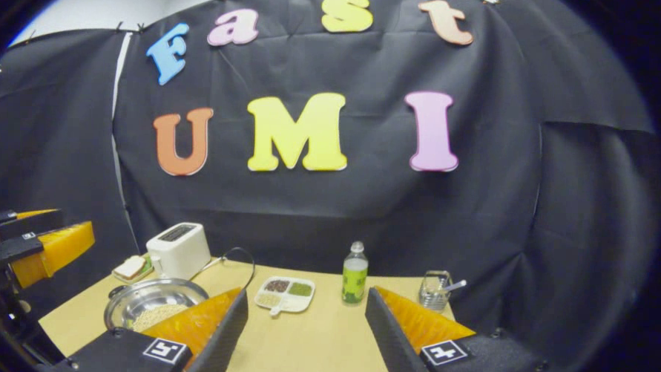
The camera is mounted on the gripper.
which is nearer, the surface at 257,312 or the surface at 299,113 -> The surface at 257,312, I think.
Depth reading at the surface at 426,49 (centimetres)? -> Close to 68.9 cm.
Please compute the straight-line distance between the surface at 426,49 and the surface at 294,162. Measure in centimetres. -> Just about 69.6 cm.
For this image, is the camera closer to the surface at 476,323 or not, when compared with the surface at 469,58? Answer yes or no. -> No
